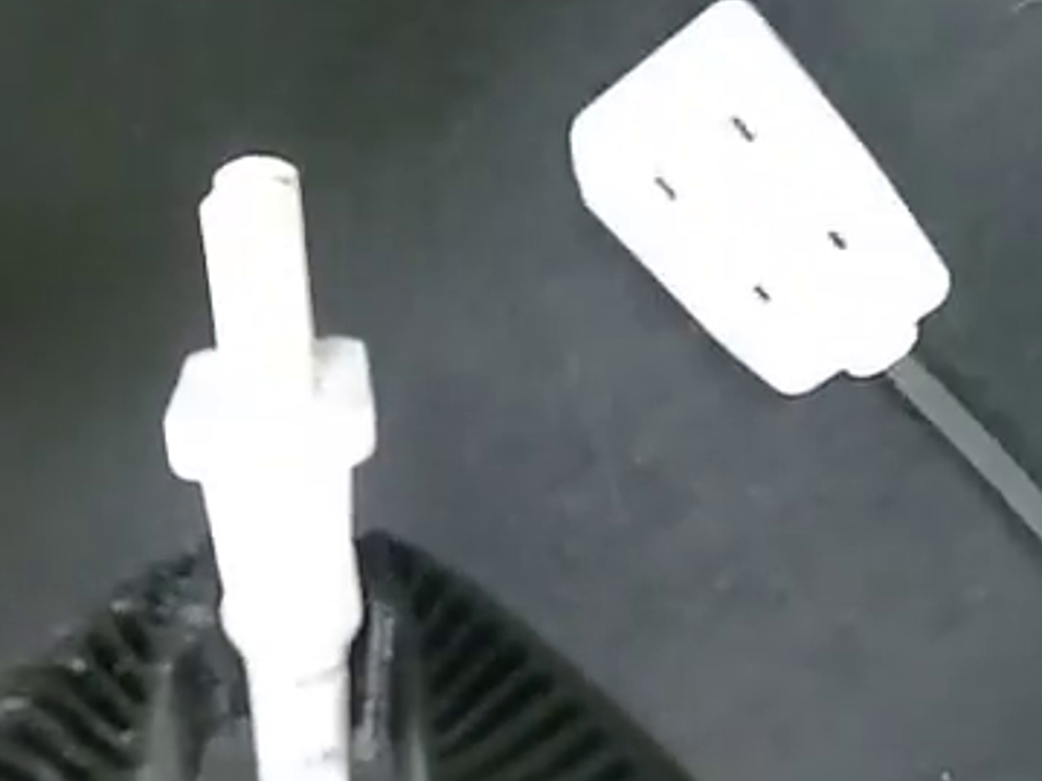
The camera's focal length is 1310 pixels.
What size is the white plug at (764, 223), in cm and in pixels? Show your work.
Physical size: about 5.6 cm
Opposite edges: (640, 67), (883, 371)
Size in the image = sqrt((883 - 640)^2 + (371 - 67)^2) = 389 px
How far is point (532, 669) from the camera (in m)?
0.110
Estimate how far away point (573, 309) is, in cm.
20.1
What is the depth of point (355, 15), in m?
0.180
